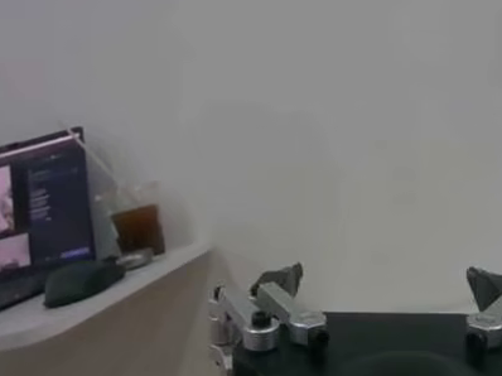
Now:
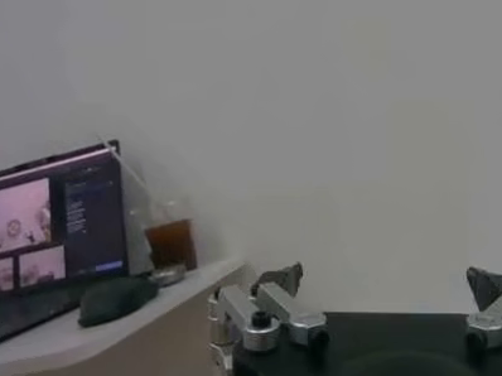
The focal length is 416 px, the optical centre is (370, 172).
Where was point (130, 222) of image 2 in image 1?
[96, 208]
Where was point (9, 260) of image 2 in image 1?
out of view
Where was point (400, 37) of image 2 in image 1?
[361, 25]
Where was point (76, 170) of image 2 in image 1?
[39, 158]
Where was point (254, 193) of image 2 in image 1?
[220, 178]
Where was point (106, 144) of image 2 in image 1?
[69, 131]
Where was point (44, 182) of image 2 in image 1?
[5, 170]
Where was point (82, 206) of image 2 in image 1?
[46, 193]
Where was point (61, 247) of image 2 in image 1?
[25, 235]
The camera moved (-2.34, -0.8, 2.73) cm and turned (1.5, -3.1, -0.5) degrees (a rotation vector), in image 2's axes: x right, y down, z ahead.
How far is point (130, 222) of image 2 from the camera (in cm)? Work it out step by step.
Same point in image 1: (96, 208)
Lens distortion: small
With the camera's turn undone = (96, 208) rotated by (-1.5, 3.1, 0.5) degrees = (126, 215)
Shift in y = 215 - 222 = -7 px, too small to triangulate
Depth by eye ≈ 75.0 cm
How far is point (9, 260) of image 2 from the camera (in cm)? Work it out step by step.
Same point in image 1: out of view, so can't triangulate
Depth by eye ≈ 76.4 cm
